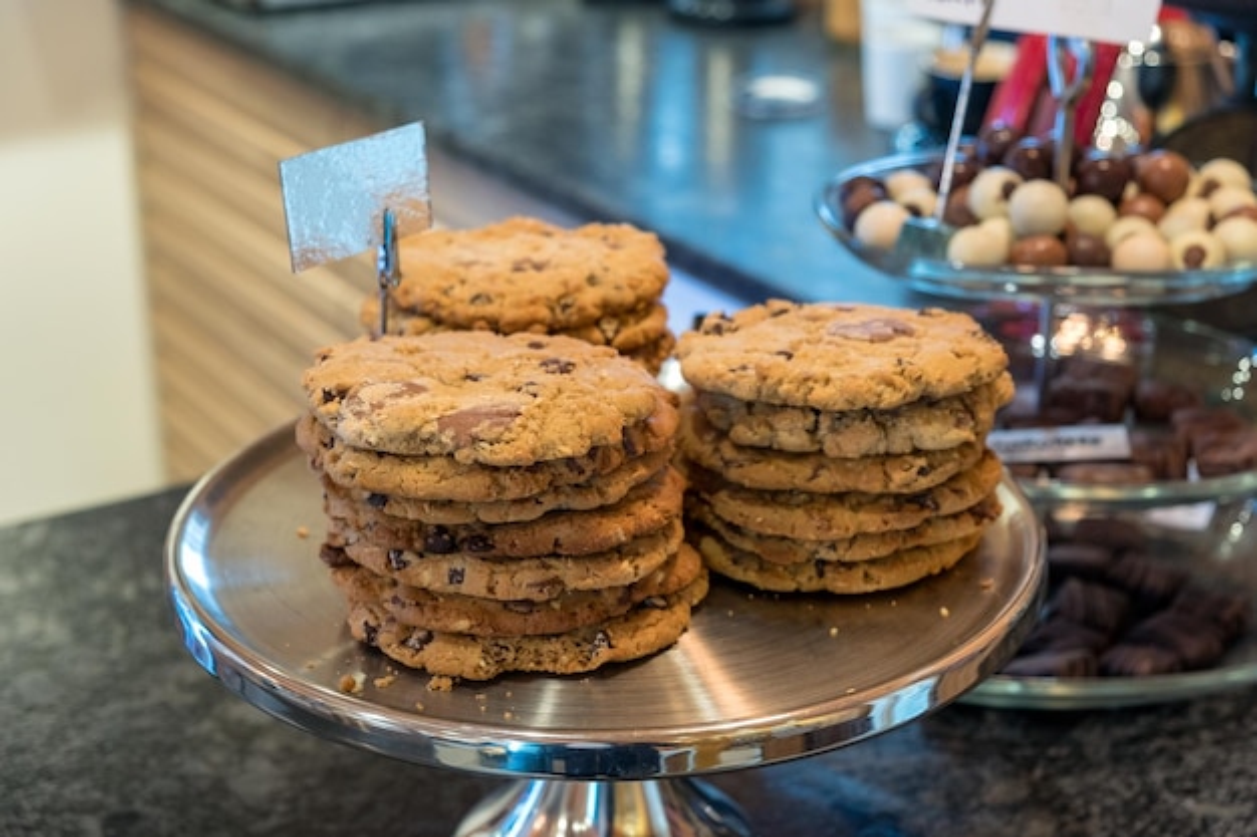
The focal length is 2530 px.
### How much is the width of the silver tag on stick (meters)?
About 0.050 m.

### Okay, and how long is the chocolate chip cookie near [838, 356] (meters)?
0.105 m, roughly.

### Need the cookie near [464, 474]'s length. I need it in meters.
Looks like 0.105 m.

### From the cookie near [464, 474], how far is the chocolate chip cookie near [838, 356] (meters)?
Approximately 0.142 m.

